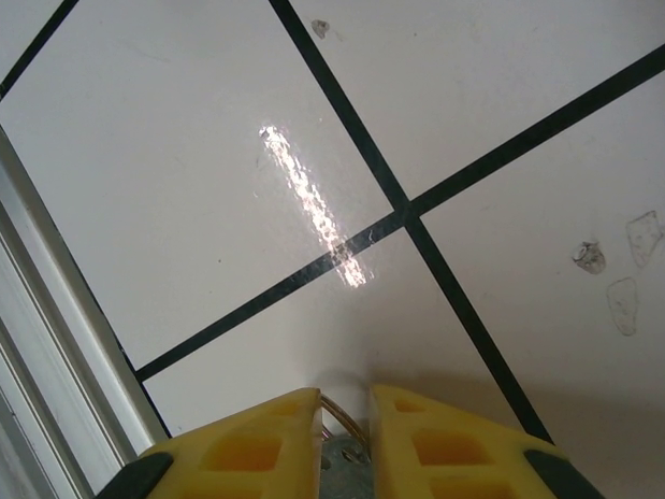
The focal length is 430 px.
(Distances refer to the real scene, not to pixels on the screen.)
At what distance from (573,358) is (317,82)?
8.1 centimetres

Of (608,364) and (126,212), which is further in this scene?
(126,212)

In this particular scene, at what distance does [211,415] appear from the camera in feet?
0.406

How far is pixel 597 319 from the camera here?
0.083 meters

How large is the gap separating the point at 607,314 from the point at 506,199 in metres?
0.030

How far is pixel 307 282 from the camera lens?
105 millimetres

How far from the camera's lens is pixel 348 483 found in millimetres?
108

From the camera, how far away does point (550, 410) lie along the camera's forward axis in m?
0.089

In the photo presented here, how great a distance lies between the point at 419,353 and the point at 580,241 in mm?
41

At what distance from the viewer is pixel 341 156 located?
0.097 meters

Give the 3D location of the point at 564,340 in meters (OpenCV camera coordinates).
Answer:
(0.048, 0.019, 0.086)

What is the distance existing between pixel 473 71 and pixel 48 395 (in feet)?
0.547

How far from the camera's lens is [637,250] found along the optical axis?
0.079m

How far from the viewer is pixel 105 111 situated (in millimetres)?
121

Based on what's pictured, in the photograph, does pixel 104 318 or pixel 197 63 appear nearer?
pixel 197 63

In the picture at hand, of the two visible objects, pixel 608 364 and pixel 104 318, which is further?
pixel 104 318

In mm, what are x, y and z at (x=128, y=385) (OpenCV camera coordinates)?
(-65, 43, 134)
